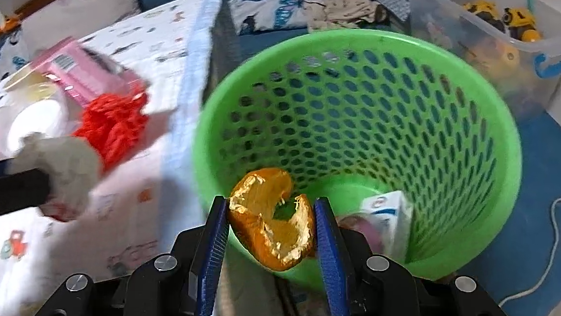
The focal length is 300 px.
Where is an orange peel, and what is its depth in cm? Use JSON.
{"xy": [273, 229], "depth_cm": 10.6}
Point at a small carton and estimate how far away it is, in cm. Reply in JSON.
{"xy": [384, 215], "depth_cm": 35.1}
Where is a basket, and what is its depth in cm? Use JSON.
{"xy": [359, 145], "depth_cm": 40.8}
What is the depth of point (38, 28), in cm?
102.0
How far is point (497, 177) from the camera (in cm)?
17.6
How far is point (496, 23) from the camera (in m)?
0.476
